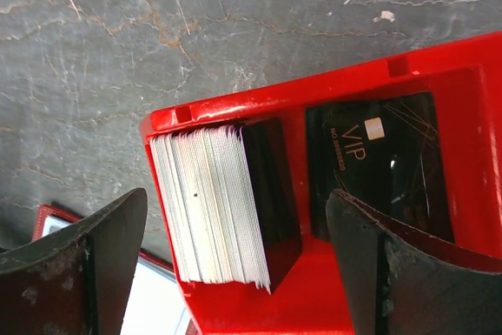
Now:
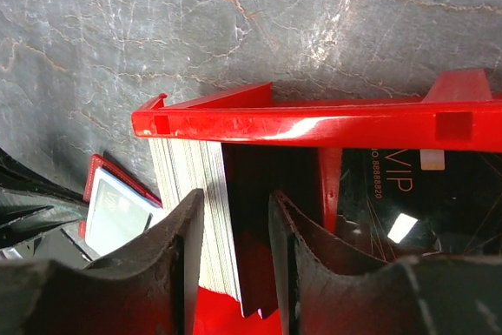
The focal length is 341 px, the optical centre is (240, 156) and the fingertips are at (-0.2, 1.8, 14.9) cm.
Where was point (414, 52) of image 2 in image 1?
[315, 66]
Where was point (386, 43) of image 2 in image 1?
[295, 62]
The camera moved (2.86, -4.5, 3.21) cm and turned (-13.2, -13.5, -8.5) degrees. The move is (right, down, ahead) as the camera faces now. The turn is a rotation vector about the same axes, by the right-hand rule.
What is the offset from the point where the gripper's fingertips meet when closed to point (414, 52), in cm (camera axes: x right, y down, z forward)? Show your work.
In image 1: (315, 66)
Lens distortion: small
Without the rotation = (315, 66) rotated by (13.2, 13.5, 8.5) degrees = (440, -17)
Disparity in y = -17 - 52 = -69 px
Pixels from centre = -17 - 156 = -173 px
Depth = (focal length * move down - pixels from centre * move ahead) / disparity = (341 * (-4.5) - (-173) * 3.21) / (-69) = (-1534.5 - (-555.33)) / (-69) = -979.17 / (-69) = 14.2 cm
Right of the camera = (x - centre x) * depth / focal length = (414 - 240) * 14.2 / 341 = 7.2 cm
Down from the camera = (y - centre y) * depth / focal length = (52 - 156) * 14.2 / 341 = -4.3 cm
Offset = (right, down, depth) - fingertips = (7.2, -4.3, 14.2) - (-0.2, 1.8, 14.9) = (7.4, -6.1, -0.7) cm
If I closed now, would that point be between the fingertips? no
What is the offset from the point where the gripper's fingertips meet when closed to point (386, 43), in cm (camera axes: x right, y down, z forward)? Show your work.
In image 1: (295, 62)
Lens distortion: small
Without the rotation = (295, 62) rotated by (13.2, 13.5, 8.5) degrees = (416, -24)
Disparity in y = -24 - 43 = -67 px
Pixels from centre = -24 - 156 = -180 px
Depth = (focal length * move down - pixels from centre * move ahead) / disparity = (341 * (-4.5) - (-180) * 3.21) / (-67) = (-1534.5 - (-577.8)) / (-67) = -956.7 / (-67) = 14.3 cm
Right of the camera = (x - centre x) * depth / focal length = (386 - 240) * 14.3 / 341 = 6.1 cm
Down from the camera = (y - centre y) * depth / focal length = (43 - 156) * 14.3 / 341 = -4.7 cm
Offset = (right, down, depth) - fingertips = (6.1, -4.7, 14.3) - (-0.2, 1.8, 14.9) = (6.3, -6.5, -0.6) cm
If I closed now, would that point be between the fingertips? no
